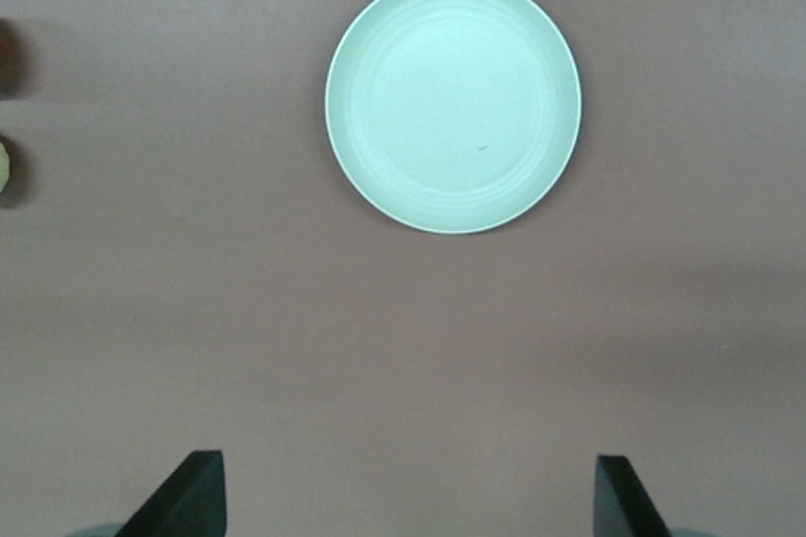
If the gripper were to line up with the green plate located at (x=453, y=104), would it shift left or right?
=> right
